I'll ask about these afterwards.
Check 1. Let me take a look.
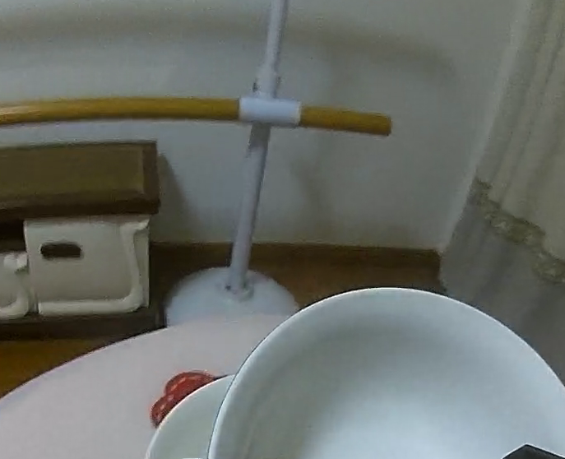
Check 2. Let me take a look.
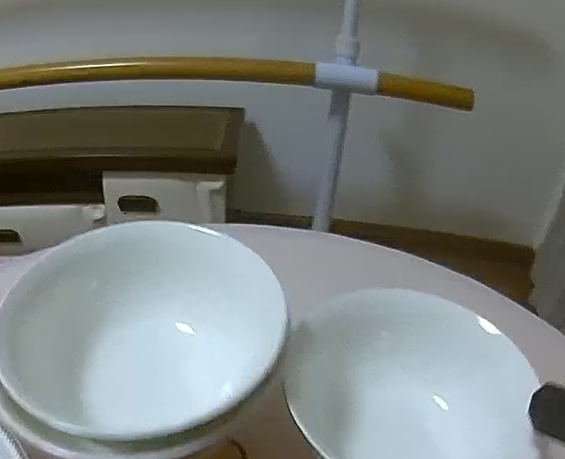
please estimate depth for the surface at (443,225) approx. 2.07 meters
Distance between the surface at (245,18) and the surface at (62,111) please approx. 0.71 meters
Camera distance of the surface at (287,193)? approx. 1.93 meters
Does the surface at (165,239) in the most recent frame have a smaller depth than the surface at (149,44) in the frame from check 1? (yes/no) yes
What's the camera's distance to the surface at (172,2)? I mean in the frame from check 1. approx. 1.52 meters
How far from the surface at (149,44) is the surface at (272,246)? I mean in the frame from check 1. approx. 0.91 meters
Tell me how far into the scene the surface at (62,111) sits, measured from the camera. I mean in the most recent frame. approx. 1.72 meters
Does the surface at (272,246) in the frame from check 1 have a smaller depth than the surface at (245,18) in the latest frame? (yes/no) no
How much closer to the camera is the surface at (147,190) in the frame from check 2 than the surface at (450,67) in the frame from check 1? 0.40 meters
